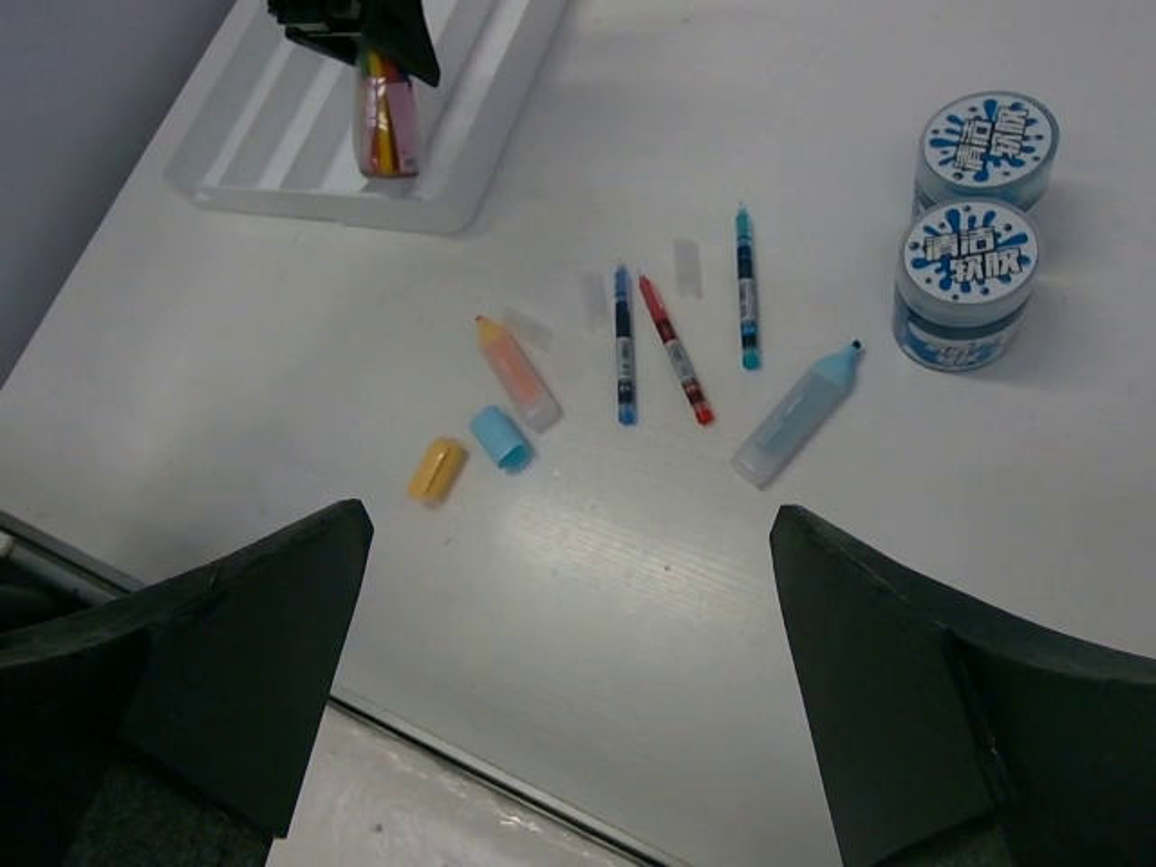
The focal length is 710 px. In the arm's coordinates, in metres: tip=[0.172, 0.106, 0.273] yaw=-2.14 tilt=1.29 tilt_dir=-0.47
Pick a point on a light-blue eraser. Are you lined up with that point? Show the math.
Light-blue eraser: at (501, 436)
Where the gripper would land if lowered vertically: (757, 645)
Offset right in the picture ≈ -0.148 m
Offset up in the picture ≈ 0.132 m
Picture right, in the arm's axes = (cos(yaw), sin(yaw)) = (cos(-2.14), sin(-2.14)) = (-0.539, -0.842)
Picture up, in the arm's axes = (-sin(yaw), cos(yaw)) = (0.842, -0.539)
Move = offset right × picture right + offset up × picture up = -0.148 × (-0.539, -0.842) + 0.132 × (0.842, -0.539) = (0.191, 0.053) m
Target = tip + move = (0.172, 0.106) + (0.191, 0.053) = (0.363, 0.159) m
Distance to move = √(0.191² + 0.053²) = 0.198 m
Lined up (within 0.02 m)? 0.198 ≥ 0.02, so no
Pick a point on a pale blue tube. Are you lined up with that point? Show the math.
Pale blue tube: at (795, 416)
Where the gripper would land if lowered vertically: (757, 645)
Offset right in the picture ≈ 0.033 m
Offset up in the picture ≈ 0.121 m
Picture right, in the arm's axes = (cos(yaw), sin(yaw)) = (cos(-2.14), sin(-2.14)) = (-0.539, -0.842)
Picture up, in the arm's axes = (-sin(yaw), cos(yaw)) = (0.842, -0.539)
Move = offset right × picture right + offset up × picture up = 0.033 × (-0.539, -0.842) + 0.121 × (0.842, -0.539) = (0.084, -0.093) m
Target = tip + move = (0.172, 0.106) + (0.084, -0.093) = (0.256, 0.013) m
Distance to move = √(0.084² + (-0.093)²) = 0.125 m
Lined up (within 0.02 m)? 0.125 ≥ 0.02, so no
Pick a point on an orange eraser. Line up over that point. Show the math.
Orange eraser: at (438, 468)
Where the gripper would land if lowered vertically: (757, 645)
Offset right in the picture ≈ -0.194 m
Offset up in the picture ≈ 0.116 m
Picture right, in the arm's axes = (cos(yaw), sin(yaw)) = (cos(-2.14), sin(-2.14)) = (-0.539, -0.842)
Picture up, in the arm's axes = (-sin(yaw), cos(yaw)) = (0.842, -0.539)
Move = offset right × picture right + offset up × picture up = -0.194 × (-0.539, -0.842) + 0.116 × (0.842, -0.539) = (0.202, 0.101) m
Target = tip + move = (0.172, 0.106) + (0.202, 0.101) = (0.374, 0.207) m
Distance to move = √(0.202² + 0.101²) = 0.226 m
Already lined up (within 0.02 m)? 0.226 ≥ 0.02, so no
